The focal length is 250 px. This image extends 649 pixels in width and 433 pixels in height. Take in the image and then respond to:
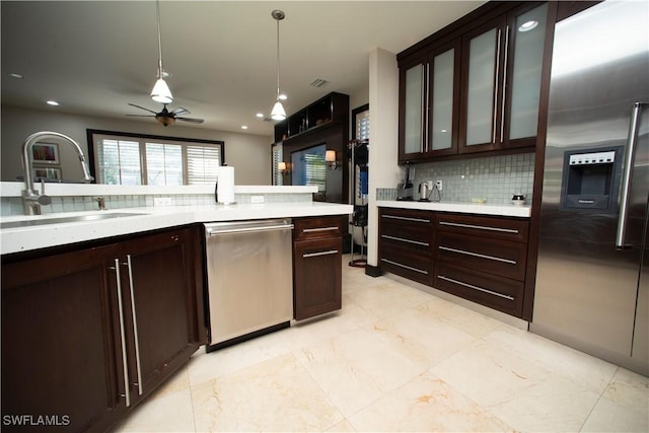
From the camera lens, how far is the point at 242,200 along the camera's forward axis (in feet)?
7.47

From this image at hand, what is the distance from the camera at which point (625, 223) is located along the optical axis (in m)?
1.44

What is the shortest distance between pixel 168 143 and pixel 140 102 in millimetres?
1737

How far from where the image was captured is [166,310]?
53.4 inches

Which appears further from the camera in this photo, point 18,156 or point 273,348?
point 18,156

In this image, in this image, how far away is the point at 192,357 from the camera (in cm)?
166

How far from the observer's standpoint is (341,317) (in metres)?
2.16

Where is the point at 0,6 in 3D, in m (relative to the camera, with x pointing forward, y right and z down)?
(2.30, -2.94, -1.91)

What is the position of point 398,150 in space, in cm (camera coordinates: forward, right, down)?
(320, 93, -83)

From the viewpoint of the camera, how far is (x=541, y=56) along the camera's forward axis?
6.44 feet

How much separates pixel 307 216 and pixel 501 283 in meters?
1.65

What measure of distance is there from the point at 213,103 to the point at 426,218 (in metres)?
4.81

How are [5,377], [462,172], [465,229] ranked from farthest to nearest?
[462,172] > [465,229] > [5,377]

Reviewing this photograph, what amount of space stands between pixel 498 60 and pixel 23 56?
5.45 metres

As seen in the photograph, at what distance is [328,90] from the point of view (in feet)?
14.3

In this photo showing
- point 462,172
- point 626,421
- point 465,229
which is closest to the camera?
point 626,421

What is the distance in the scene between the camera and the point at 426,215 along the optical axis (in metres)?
2.55

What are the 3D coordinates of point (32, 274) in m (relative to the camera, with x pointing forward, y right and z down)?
(0.82, -0.94, 0.19)

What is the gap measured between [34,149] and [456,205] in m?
8.25

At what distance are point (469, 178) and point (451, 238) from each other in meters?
0.89

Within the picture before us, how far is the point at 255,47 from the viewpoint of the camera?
3.02 metres

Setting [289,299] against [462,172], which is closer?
[289,299]

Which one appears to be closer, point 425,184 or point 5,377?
point 5,377
